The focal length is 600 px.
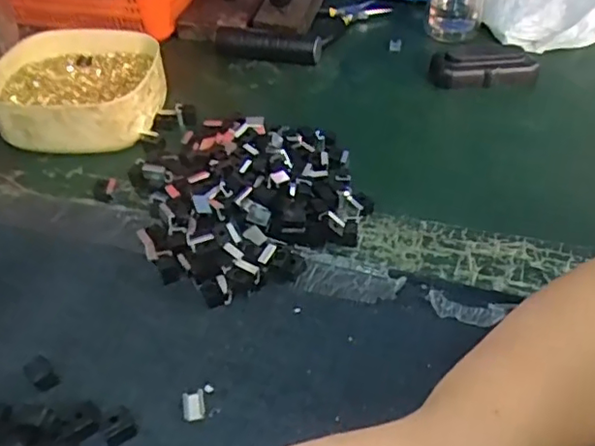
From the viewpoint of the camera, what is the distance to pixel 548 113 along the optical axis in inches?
22.09

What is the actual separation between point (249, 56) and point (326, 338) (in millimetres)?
381

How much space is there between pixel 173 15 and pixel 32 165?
253 millimetres

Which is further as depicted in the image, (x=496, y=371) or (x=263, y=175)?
(x=263, y=175)

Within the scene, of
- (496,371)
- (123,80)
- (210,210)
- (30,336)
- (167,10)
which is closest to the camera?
(496,371)

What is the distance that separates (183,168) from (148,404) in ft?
0.673

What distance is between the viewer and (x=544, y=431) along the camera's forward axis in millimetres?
248

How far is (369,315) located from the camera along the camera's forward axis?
397 millimetres

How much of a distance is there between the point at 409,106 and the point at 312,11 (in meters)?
0.198

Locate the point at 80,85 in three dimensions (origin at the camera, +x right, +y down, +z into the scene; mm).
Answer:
(-204, -131, 594)

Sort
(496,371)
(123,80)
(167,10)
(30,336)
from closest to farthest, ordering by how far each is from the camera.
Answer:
1. (496,371)
2. (30,336)
3. (123,80)
4. (167,10)

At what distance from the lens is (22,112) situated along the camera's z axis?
1.711ft

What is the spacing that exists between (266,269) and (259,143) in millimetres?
141

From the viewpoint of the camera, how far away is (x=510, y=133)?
55.2 centimetres

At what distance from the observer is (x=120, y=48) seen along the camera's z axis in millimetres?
625

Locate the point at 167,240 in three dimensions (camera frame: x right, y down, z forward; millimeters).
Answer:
(-91, 12, 437)

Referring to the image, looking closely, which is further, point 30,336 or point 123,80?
point 123,80

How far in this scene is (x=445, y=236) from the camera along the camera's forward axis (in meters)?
0.451

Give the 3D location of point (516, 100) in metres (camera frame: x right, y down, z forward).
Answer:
(0.217, -0.122, 0.579)

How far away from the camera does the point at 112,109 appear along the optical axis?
52.6 cm

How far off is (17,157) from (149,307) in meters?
0.230

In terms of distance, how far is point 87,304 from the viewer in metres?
0.412
